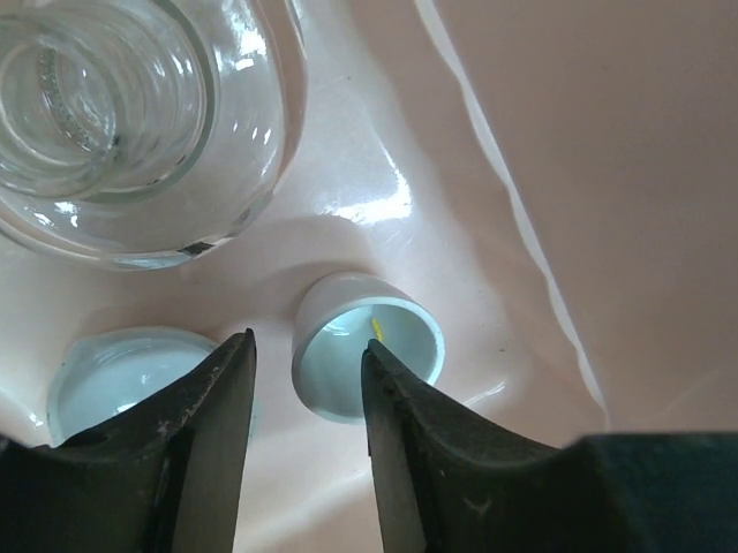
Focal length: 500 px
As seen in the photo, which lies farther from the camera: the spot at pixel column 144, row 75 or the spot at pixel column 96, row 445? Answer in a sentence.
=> It's the spot at pixel column 144, row 75.
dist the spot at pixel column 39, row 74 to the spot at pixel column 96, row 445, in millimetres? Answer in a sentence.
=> The distance is about 79 mm.
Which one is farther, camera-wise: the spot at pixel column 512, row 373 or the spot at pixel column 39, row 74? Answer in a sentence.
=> It would be the spot at pixel column 512, row 373.
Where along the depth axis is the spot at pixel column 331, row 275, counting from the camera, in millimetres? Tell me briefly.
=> Estimated at 167 mm.
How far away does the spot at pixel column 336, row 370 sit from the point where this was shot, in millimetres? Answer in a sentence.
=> The spot at pixel column 336, row 370 sits about 156 mm away.
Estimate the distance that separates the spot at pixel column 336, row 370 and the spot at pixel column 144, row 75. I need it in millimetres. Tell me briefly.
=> Around 98 mm, point to point.
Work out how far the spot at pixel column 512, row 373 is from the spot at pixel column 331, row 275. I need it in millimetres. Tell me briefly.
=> Just about 94 mm.
